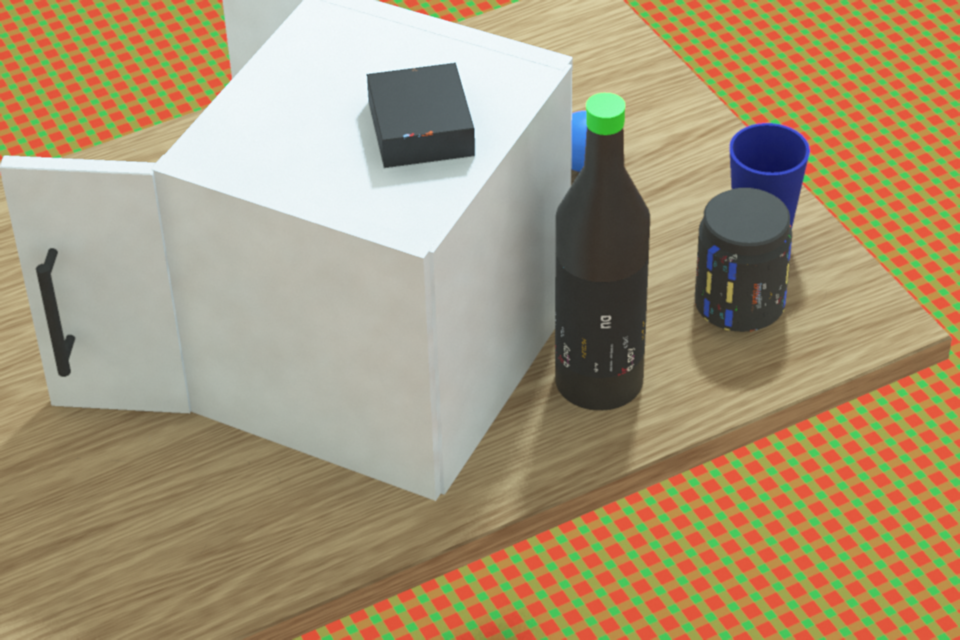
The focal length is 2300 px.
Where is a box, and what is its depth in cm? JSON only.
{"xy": [420, 115], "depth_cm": 176.0}
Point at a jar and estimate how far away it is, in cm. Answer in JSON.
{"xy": [743, 260], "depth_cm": 194.5}
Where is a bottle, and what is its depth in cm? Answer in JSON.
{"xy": [601, 270], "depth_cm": 183.1}
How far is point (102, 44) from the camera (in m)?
3.661
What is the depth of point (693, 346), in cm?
199.8
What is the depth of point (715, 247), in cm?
195.4
